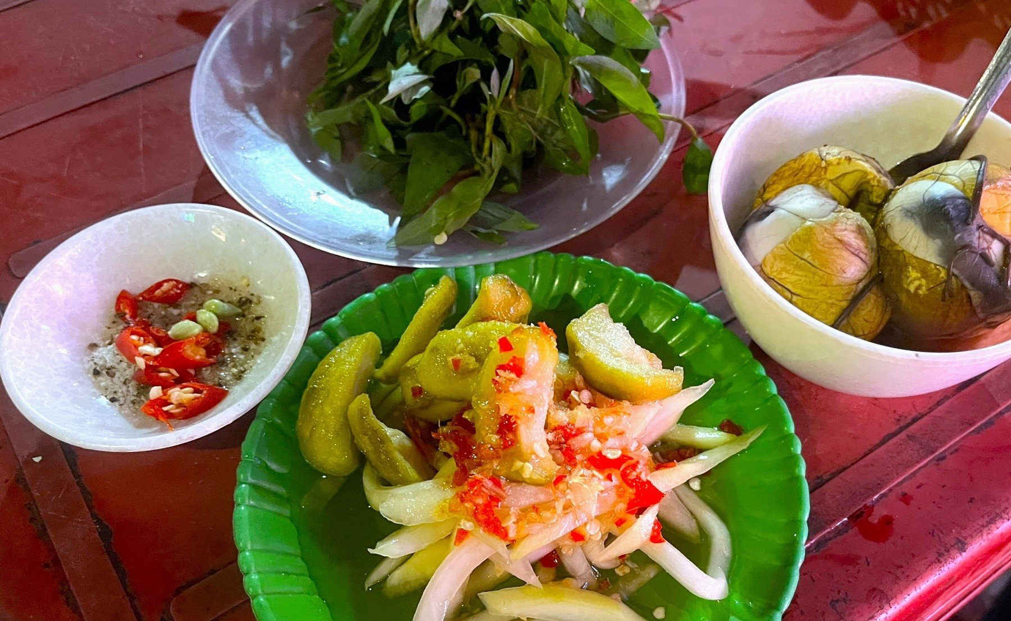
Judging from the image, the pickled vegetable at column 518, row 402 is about 47 mm long.
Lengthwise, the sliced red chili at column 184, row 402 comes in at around 31 mm.
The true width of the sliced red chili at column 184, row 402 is 12 mm.
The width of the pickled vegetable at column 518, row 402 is 23 mm.
